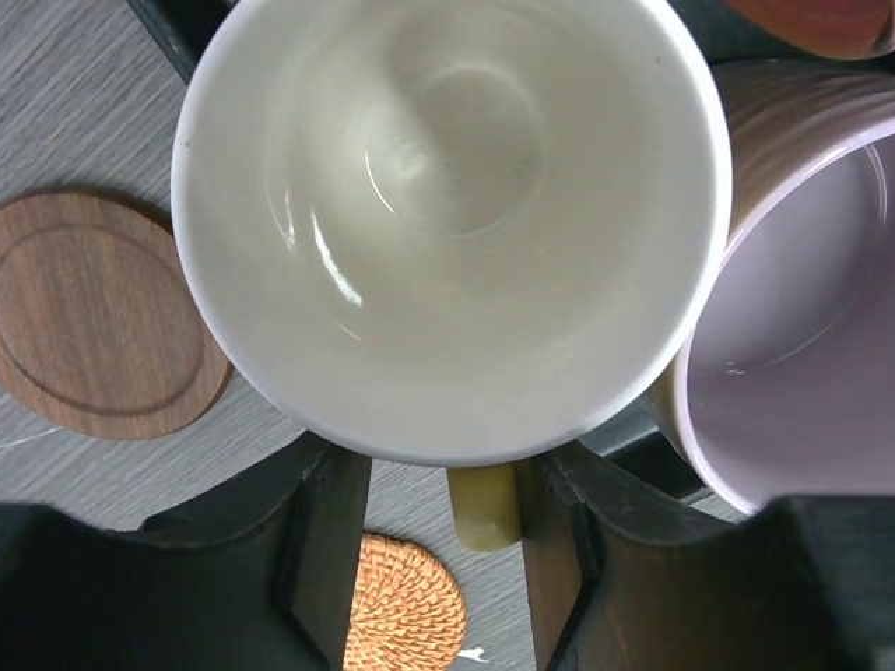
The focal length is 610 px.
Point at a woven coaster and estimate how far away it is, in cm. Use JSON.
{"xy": [407, 632], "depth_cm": 26.0}
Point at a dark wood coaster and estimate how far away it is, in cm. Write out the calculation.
Location: (90, 338)
Edges: (28, 195), (137, 438)
Span in pixels = sqrt((137 - 28)^2 + (438 - 195)^2) = 266 px
Real span: about 8.7 cm
Distance = focal length * real span / span in pixels = 610 * 8.7 / 266 = 20.0 cm
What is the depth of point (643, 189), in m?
0.10
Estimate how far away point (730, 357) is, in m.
0.21
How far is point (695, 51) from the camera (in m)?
0.08
